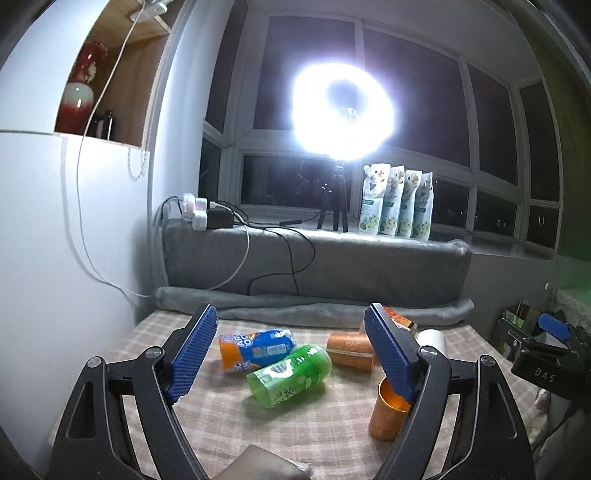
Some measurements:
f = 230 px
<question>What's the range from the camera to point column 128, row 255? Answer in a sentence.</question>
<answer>Relative to the camera, point column 128, row 255 sits at a depth of 17.5 inches.</answer>
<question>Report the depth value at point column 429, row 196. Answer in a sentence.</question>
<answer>The scene depth at point column 429, row 196 is 25.3 inches.</answer>
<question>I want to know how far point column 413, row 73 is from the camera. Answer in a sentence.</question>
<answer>From the viewpoint of this photo, point column 413, row 73 is 41.5 inches away.</answer>
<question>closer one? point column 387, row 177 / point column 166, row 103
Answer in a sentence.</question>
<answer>Between point column 387, row 177 and point column 166, row 103, the lens is nearest to point column 166, row 103.</answer>
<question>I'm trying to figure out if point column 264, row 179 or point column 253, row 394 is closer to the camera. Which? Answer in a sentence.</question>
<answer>In the comparison between point column 264, row 179 and point column 253, row 394, the closer to the camera is point column 253, row 394.</answer>
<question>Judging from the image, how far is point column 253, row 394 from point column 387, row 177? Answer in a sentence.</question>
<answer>The segment joining point column 253, row 394 and point column 387, row 177 has a length of 25.5 inches.</answer>
